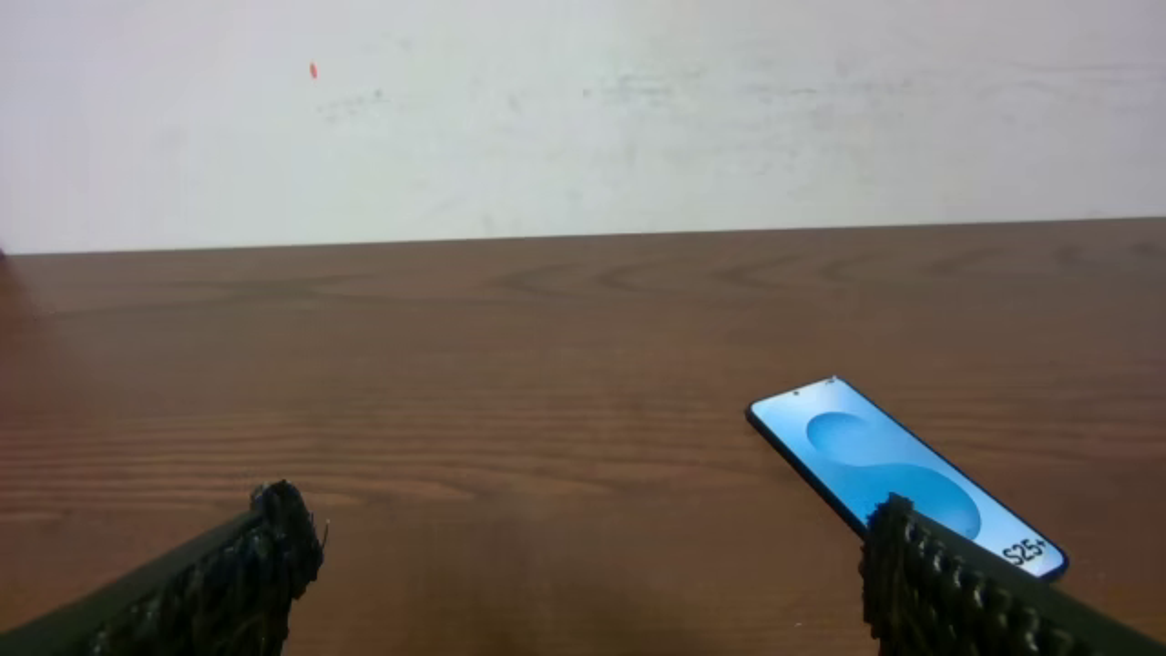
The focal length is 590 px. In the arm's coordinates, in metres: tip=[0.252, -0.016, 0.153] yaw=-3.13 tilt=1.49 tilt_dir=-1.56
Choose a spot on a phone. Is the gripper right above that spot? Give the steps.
Phone: pixel (848, 447)
Spot straight below the gripper: below the image
Gap right in the image ≈ 0.147 m
Gap up in the image ≈ 0.187 m
Image right, in the arm's axes = (cos(yaw), sin(yaw)) = (cos(-3.13), sin(-3.13)) = (-1.000, -0.012)
Image up, in the arm's axes = (-sin(yaw), cos(yaw)) = (0.012, -1.000)
Move = gap right · image right + gap up · image up = 0.147 · (-1.000, -0.012) + 0.187 · (0.012, -1.000) = (-0.145, -0.189) m
Target = tip + move = (0.252, -0.016) + (-0.145, -0.189) = (0.107, -0.205) m
Distance to move = √((-0.145)² + (-0.189)²) = 0.238 m
Lined up (within 0.02 m)? 0.238 ≥ 0.02, so no
